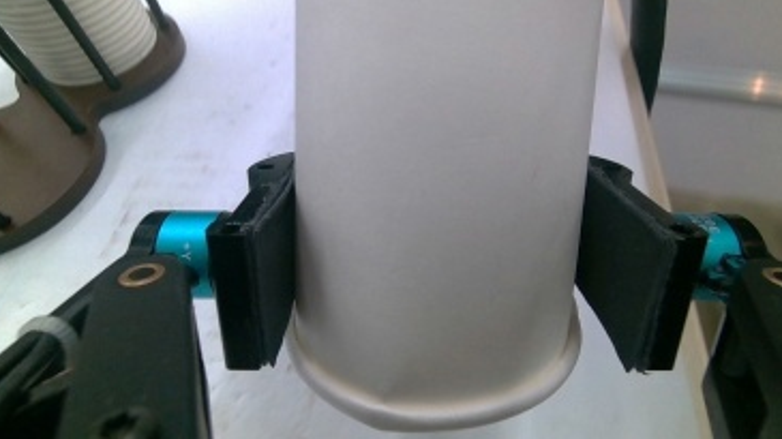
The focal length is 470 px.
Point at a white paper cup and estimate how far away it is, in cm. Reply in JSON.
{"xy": [442, 163], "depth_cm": 7.3}
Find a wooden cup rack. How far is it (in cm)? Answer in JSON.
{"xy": [16, 153], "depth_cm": 26.1}
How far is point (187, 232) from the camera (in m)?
0.08
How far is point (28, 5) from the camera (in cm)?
25.0
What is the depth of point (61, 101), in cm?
25.2
